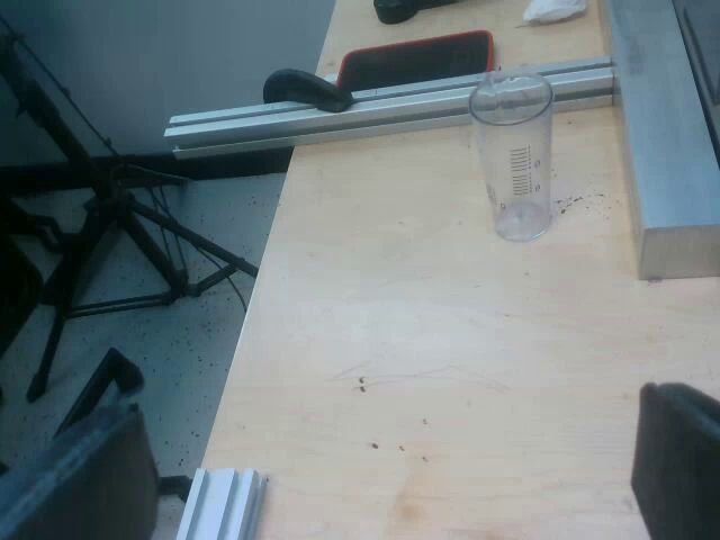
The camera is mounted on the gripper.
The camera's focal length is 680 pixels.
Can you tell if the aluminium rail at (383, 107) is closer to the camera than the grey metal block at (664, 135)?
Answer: no
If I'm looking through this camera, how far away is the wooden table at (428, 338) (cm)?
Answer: Close to 47.2 cm.
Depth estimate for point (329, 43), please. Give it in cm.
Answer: The depth is 75.0 cm.
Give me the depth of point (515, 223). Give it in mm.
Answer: The camera is 493 mm from point (515, 223).
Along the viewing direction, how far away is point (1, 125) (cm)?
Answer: 200.6 cm.
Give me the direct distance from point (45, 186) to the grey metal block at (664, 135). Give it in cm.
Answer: Looks like 211.8 cm.
